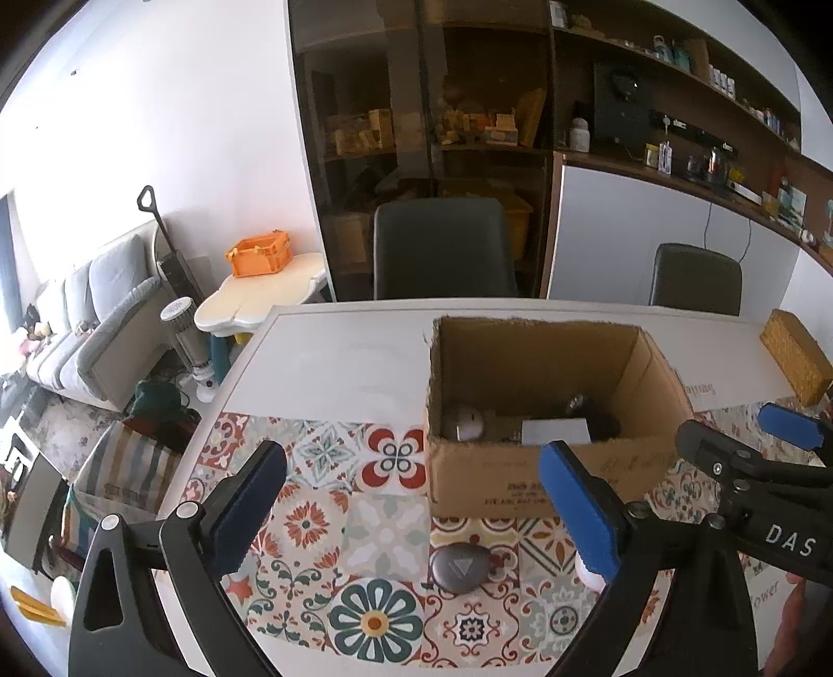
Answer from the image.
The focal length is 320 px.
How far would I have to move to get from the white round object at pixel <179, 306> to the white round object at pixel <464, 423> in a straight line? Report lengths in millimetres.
1466 mm
